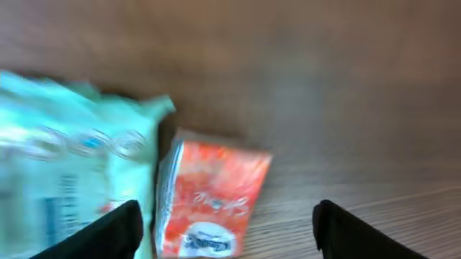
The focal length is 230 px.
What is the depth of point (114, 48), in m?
0.12
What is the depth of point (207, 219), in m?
0.13
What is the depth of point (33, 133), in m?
0.09
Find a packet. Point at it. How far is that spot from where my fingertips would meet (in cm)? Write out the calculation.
Where the fingertips would meet: at (229, 212), depth: about 9.5 cm
Packet: at (212, 175), depth: about 12.4 cm
Forward = object depth - fingertip depth = 12.4 - 9.5 = 2.9 cm
Right of the fingertips: about -0.9 cm
Down from the fingertips: about -0.9 cm
Total distance = sqrt(forward^2 + right^2 + down^2) = sqrt(2.9^2 + (-0.9)^2 + (-0.9)^2) = 3.2 cm
